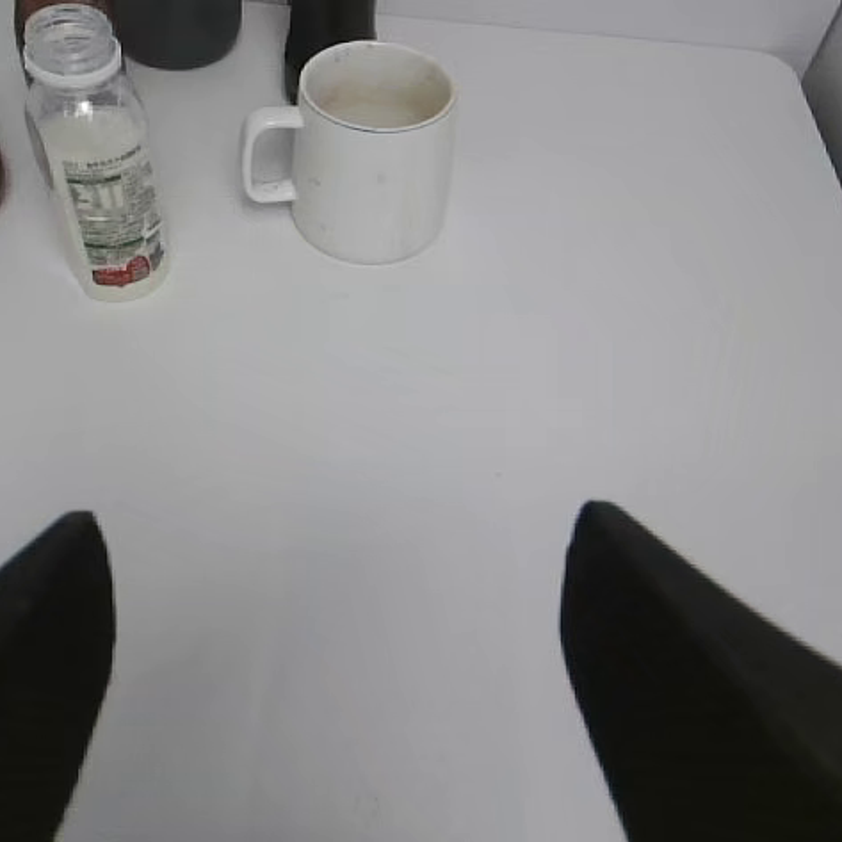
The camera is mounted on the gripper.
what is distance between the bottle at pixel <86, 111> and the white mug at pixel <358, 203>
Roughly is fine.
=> 145mm
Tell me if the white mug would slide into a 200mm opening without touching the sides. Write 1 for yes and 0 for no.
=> 1
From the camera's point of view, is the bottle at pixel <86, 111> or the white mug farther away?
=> the white mug
